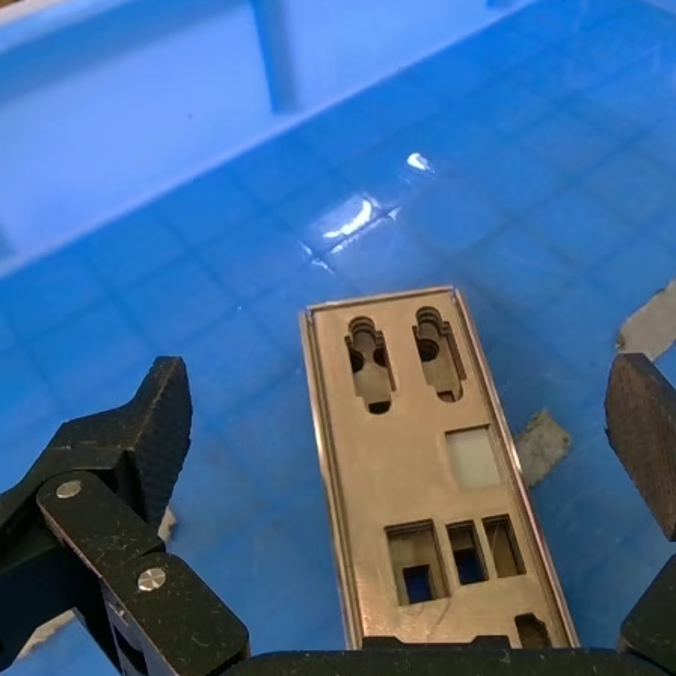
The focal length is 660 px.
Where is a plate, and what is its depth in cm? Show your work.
Pixel: (418, 460)
Endpoints: (326, 492), (517, 464)
Size in the image = √((517 − 326)² + (492 − 464)²) = 193 px
True size ≈ 4.6 cm
Depth = focal length × true size / size in the image = 660 × 4.6 / 193 = 15.7 cm
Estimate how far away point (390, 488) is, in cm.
15.3
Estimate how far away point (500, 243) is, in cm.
22.2
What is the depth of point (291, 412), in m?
0.186
